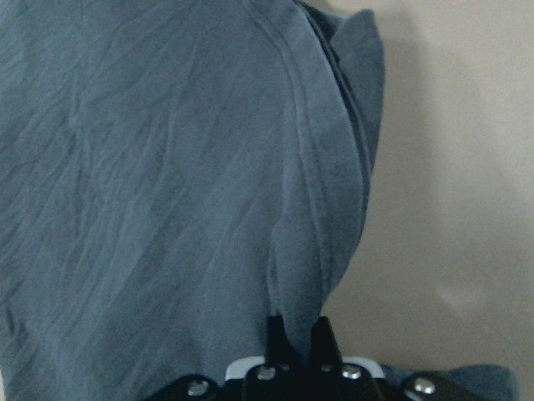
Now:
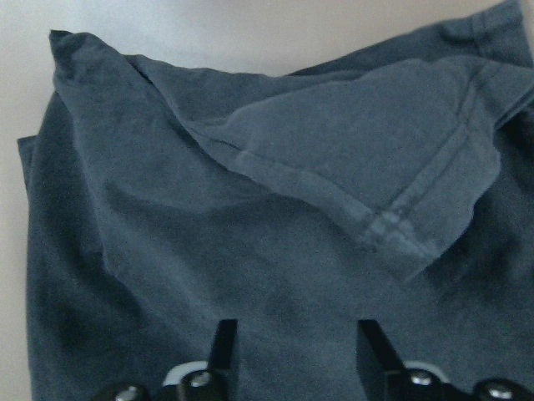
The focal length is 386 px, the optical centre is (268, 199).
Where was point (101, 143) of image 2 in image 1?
out of view
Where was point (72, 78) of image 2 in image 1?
out of view
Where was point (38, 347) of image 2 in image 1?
out of view
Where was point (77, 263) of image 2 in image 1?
out of view
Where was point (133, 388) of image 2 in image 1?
on the gripper
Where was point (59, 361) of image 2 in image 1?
out of view
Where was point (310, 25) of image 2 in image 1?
out of view
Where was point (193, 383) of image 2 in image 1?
on the gripper
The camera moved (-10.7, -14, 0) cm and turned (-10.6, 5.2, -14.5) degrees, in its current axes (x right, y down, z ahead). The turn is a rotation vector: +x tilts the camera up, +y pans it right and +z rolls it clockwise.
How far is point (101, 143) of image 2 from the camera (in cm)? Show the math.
Same point in image 1: out of view, so can't triangulate
Depth ≈ 26.4 cm
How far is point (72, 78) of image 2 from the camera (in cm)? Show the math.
Same point in image 1: out of view, so can't triangulate
Depth ≈ 26.7 cm
